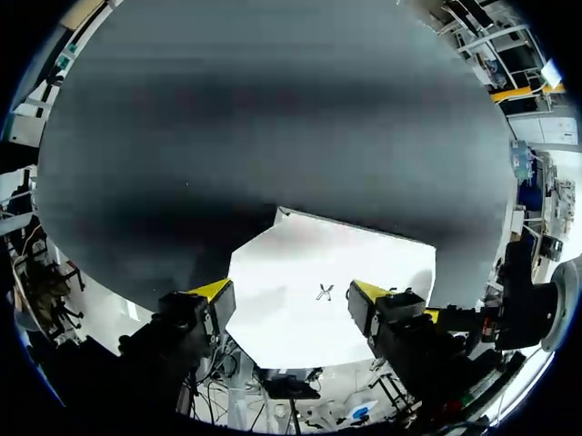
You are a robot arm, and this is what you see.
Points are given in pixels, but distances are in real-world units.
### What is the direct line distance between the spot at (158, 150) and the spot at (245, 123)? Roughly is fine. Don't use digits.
ten centimetres

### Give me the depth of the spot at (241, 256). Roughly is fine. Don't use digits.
fourteen centimetres

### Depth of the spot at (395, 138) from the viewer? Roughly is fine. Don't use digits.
twenty centimetres

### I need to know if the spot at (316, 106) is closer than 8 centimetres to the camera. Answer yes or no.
no

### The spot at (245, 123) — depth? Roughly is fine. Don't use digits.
seventeen centimetres

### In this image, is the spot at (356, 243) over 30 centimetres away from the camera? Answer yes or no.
no

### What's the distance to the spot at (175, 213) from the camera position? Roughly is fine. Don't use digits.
eighteen centimetres

